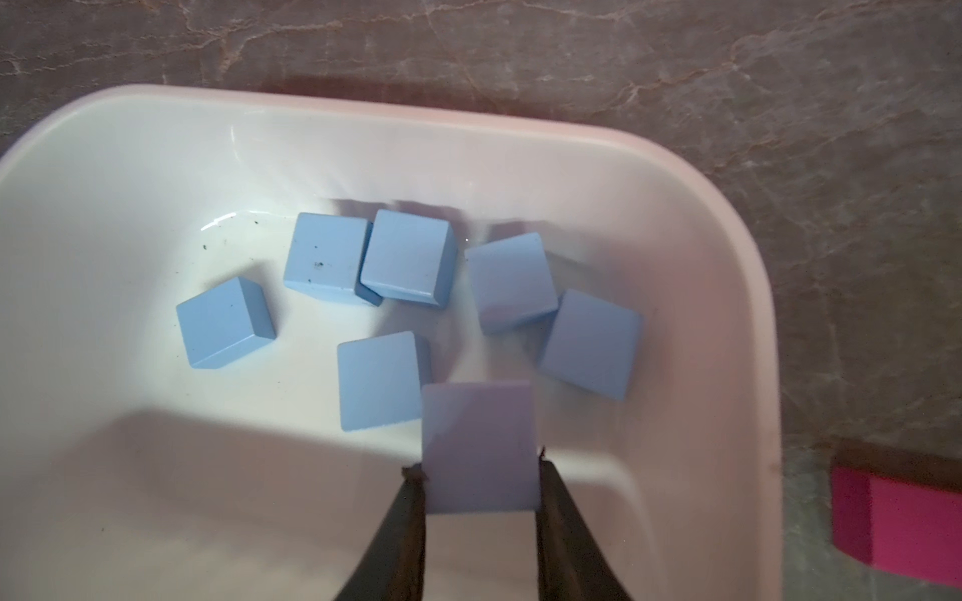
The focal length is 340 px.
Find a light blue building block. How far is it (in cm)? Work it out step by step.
Location: (480, 442)
Edge pixels: (423, 450), (537, 446)
Size in pixels = √((537 - 423)² + (450 - 446)²) = 114 px
True size ≈ 3.0 cm
Distance from the camera = focal length · true size / size in pixels = 340 · 3.0 / 114 = 8.9 cm
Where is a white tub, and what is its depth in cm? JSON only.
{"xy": [156, 131], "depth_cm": 12.3}
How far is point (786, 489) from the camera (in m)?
0.136
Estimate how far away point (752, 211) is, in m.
0.160
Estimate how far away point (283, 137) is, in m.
0.121
